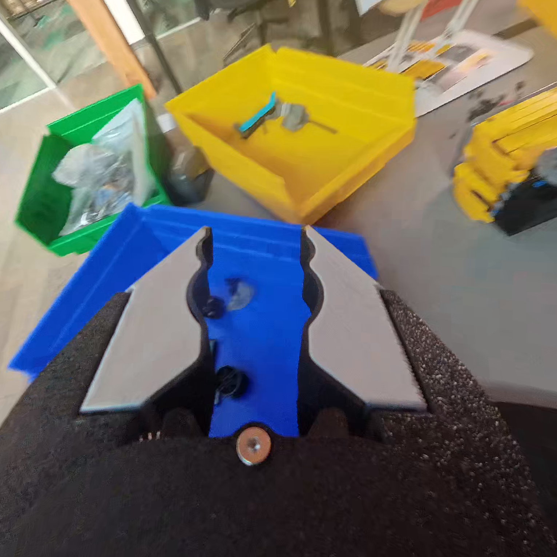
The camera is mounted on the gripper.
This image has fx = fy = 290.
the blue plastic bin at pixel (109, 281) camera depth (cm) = 33.6
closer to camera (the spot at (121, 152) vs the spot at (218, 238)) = spot at (218, 238)
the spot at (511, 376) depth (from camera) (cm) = 26.9
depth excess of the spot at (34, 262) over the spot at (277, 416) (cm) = 128.4
